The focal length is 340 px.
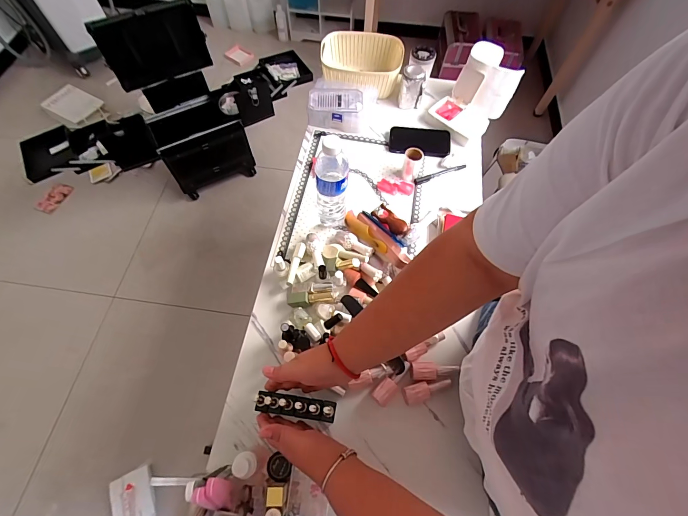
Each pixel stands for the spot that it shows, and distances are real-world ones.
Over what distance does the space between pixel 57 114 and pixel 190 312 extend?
136.0 cm

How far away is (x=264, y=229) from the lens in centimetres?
166.0

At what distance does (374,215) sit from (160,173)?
1.374 meters

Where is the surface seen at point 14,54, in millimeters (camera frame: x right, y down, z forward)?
(-1817, -1121, 1850)

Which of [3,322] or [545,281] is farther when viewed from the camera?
[3,322]

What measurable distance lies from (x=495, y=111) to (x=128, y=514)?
1.612m

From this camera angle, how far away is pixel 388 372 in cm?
57.6

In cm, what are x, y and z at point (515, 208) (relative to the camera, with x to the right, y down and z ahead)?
(16.0, -4.6, 31.3)

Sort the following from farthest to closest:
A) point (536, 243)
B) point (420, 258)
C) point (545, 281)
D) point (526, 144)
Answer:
point (526, 144) → point (420, 258) → point (536, 243) → point (545, 281)

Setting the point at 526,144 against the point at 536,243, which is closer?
the point at 536,243

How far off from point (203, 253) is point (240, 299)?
0.294 meters

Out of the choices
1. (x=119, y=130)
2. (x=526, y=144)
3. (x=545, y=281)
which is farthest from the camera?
(x=526, y=144)

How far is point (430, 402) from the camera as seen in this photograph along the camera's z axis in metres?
0.573

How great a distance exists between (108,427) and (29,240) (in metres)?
0.934

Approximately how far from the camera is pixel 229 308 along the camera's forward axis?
4.636 feet

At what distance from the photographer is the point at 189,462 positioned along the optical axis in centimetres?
117.4

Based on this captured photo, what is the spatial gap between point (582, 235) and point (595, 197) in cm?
2.9

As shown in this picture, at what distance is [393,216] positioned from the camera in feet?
2.343

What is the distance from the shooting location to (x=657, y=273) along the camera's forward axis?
7.16 inches

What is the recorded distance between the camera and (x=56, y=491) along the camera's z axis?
41.89 inches

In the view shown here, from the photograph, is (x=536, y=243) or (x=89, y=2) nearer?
(x=536, y=243)

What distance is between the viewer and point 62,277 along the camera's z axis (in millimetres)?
1411

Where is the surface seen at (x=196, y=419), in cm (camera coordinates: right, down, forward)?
(-53.4, 58.5, 121.6)
